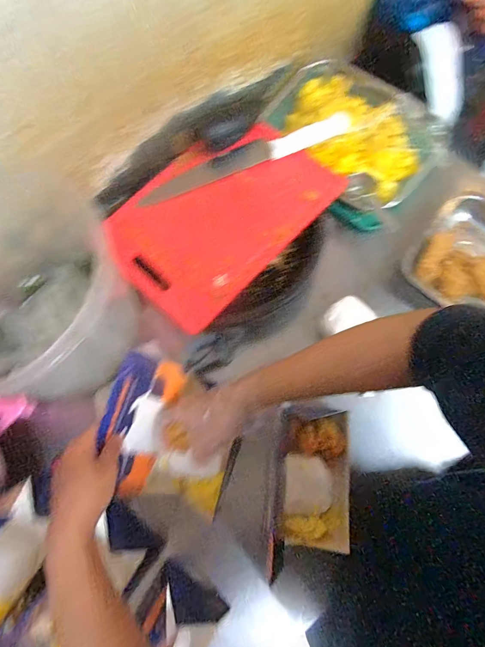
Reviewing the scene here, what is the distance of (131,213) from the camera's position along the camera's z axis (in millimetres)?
504

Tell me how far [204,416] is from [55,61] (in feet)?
1.452

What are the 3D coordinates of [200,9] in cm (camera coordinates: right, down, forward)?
(-5.4, -40.0, 41.9)

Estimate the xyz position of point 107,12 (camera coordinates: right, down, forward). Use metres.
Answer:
(-0.158, -0.363, 0.383)

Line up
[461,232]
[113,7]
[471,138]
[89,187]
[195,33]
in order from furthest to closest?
[471,138] → [461,232] → [89,187] → [195,33] → [113,7]

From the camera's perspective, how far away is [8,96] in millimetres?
363

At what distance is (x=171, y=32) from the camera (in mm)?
427

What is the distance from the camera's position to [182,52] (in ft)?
1.475

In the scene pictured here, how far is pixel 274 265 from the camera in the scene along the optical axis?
1.684 feet

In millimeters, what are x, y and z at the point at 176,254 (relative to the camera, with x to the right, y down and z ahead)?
(-99, -104, 495)

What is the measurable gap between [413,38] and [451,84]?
0.107 meters

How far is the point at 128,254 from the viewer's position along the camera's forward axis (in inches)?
18.99

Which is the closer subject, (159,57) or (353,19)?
(159,57)

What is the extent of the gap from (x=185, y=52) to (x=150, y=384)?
0.453m

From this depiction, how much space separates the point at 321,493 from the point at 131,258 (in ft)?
1.382

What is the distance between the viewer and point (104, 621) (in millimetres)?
266

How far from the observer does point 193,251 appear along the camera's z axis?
498 millimetres

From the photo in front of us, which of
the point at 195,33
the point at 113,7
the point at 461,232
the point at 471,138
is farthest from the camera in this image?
the point at 471,138

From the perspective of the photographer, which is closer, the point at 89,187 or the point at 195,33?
the point at 195,33

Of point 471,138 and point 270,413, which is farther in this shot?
point 471,138

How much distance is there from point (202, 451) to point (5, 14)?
0.492 meters

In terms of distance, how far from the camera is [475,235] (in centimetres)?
55.6

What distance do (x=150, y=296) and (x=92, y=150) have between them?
225 mm
